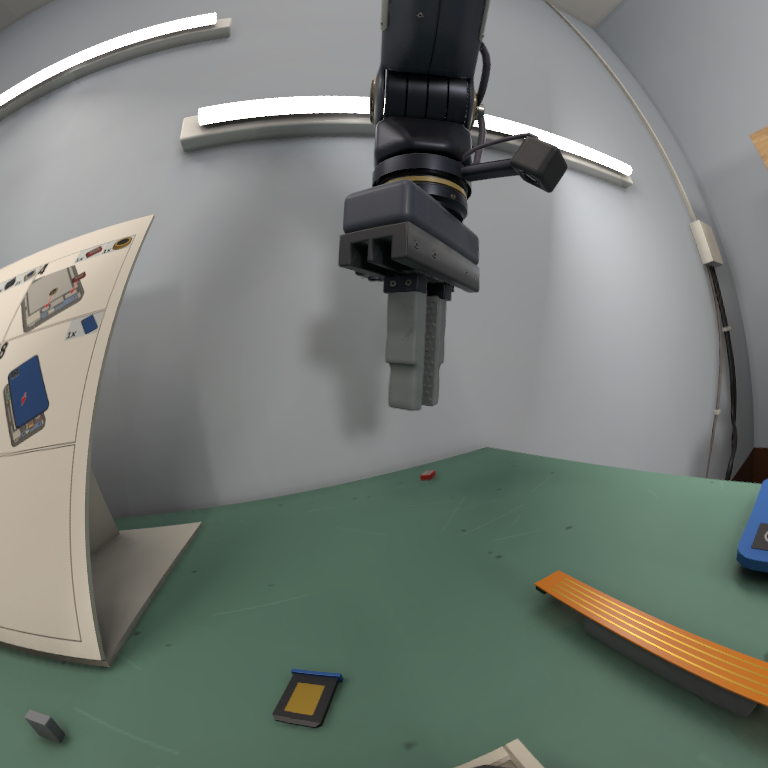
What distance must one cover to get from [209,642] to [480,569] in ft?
0.39

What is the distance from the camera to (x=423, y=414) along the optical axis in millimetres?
392

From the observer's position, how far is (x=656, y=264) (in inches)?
22.45

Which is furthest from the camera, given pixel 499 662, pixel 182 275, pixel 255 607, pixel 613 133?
pixel 613 133

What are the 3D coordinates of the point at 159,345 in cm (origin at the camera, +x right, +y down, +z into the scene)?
(-25.0, -4.3, 31.9)

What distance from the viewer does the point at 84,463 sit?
0.10 meters

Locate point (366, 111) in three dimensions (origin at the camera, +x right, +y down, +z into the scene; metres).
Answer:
(-0.024, -0.374, 0.360)

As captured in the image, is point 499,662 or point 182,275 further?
point 182,275

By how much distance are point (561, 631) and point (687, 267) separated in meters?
1.04

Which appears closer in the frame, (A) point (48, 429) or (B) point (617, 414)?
(A) point (48, 429)

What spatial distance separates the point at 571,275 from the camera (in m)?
0.48

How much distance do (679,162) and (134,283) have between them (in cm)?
169.6

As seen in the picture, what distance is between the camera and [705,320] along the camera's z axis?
637 mm

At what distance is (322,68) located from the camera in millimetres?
394

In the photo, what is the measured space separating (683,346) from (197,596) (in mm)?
941

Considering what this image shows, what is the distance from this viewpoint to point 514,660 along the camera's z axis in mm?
72

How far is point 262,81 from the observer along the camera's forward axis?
36.6 centimetres

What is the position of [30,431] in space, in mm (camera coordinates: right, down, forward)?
(-178, 24, 102)

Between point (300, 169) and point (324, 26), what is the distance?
448 mm

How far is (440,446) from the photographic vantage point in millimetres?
395

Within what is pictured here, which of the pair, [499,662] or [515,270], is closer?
[499,662]

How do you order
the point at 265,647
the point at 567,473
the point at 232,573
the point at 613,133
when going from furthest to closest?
the point at 613,133
the point at 567,473
the point at 232,573
the point at 265,647

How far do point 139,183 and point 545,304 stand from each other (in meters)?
0.60
